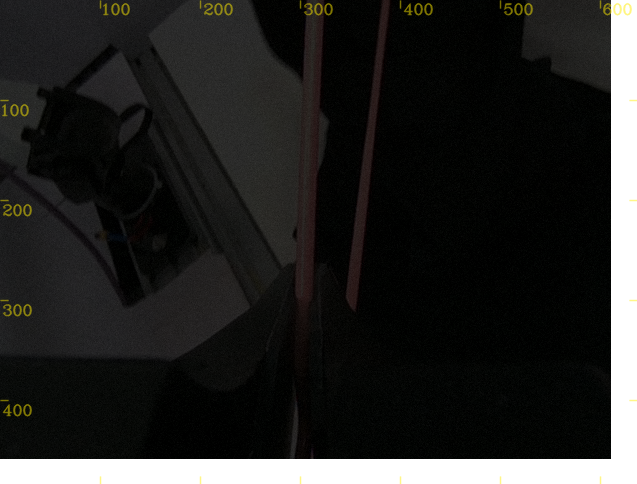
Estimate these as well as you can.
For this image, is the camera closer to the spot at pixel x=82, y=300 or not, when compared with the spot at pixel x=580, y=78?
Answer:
No.
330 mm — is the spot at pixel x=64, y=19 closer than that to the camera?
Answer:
No.
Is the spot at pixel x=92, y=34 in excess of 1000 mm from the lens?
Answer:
No.
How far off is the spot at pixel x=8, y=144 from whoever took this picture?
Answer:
433 mm.
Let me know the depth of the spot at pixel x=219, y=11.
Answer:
673 mm.
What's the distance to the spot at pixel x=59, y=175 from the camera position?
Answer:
459 mm.
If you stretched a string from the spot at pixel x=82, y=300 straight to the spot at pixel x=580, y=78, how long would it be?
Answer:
540 mm.
